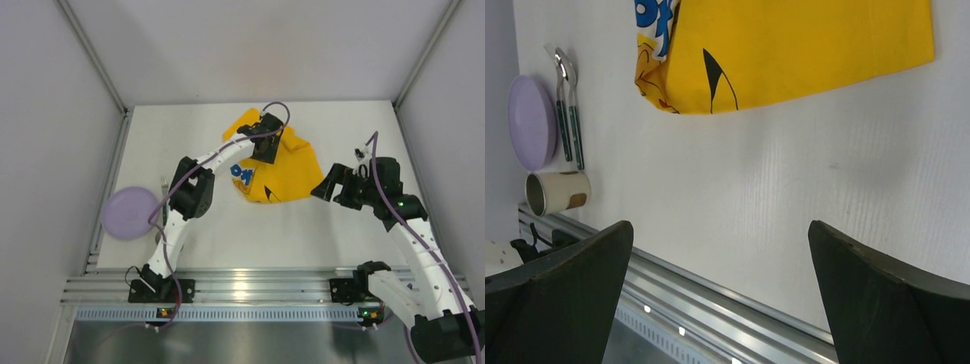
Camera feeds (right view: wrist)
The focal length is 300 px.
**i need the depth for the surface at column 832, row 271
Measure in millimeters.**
Roughly 118 mm.

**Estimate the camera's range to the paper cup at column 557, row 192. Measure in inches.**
Roughly 19.5 in.

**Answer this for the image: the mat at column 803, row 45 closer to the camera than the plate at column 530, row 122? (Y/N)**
Y.

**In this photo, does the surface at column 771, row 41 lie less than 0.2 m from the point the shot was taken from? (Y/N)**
N.

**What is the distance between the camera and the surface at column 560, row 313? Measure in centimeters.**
Roughly 8.4 cm.

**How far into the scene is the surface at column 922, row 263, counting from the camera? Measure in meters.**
Roughly 0.247 m.

